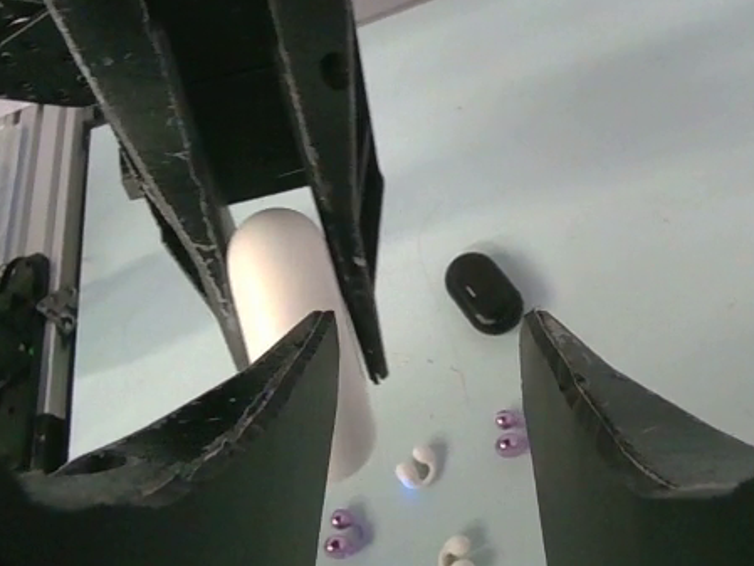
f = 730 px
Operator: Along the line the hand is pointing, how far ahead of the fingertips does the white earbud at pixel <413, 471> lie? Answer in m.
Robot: 0.097 meters
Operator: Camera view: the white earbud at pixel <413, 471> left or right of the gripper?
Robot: left
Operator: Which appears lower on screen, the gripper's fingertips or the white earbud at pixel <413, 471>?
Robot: the white earbud at pixel <413, 471>
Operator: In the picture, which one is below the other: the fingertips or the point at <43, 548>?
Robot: the point at <43, 548>
